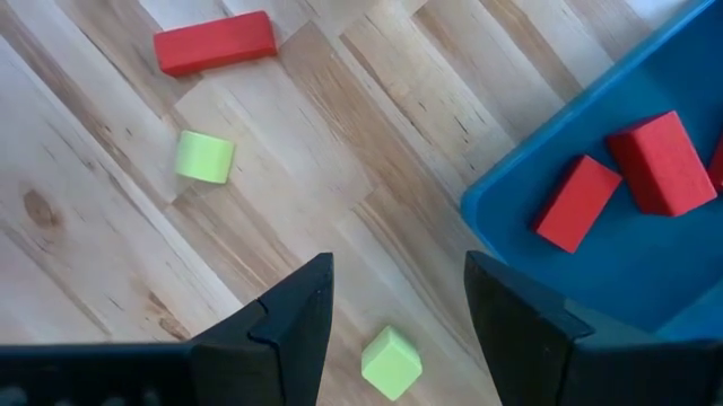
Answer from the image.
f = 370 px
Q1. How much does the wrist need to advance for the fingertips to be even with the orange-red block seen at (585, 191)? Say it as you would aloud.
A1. Five inches.

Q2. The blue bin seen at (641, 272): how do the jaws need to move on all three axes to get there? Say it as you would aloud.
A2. Right seven inches, down three inches and forward five inches.

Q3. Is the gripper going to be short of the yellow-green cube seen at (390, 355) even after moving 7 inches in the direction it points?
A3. No.

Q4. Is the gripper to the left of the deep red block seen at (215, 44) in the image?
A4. No.

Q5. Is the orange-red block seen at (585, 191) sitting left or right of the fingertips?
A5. Right.

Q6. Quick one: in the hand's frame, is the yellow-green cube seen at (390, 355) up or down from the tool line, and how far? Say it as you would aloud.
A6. Down five inches.

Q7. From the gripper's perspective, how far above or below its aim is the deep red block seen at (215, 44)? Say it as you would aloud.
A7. Up three inches.

